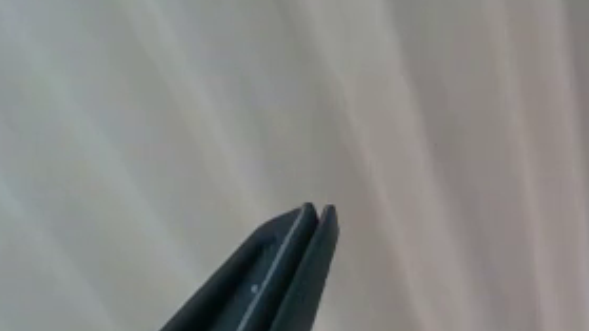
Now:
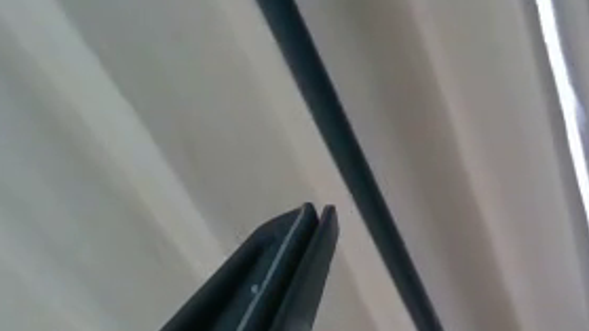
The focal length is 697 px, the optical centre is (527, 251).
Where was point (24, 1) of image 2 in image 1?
out of view
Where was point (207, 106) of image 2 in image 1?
[464, 84]
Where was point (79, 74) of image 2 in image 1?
[369, 45]
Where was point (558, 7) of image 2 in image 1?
out of view
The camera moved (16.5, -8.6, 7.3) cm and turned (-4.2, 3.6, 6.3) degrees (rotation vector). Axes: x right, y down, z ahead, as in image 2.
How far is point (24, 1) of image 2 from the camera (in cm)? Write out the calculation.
Match in image 1: out of view, so can't triangulate
Depth by eye ≈ 56.6 cm
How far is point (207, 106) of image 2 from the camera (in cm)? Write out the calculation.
Match in image 1: (464, 84)
Lens distortion: small
With the camera's turn undone = (464, 84) rotated by (4.2, -3.6, -6.3) degrees = (396, 38)
Parallax in x = 396 − 207 = 189 px
Pixels from centre = 396 − 527 = -131 px
Depth = (focal length × move right − pixels from centre × move ahead) ÷ parallax = (697 × 16.5 − (-131) × 7.3) ÷ 189 = (11500.5 − (-956.3)) ÷ 189 = 12456.8 ÷ 189 = 65.9 cm
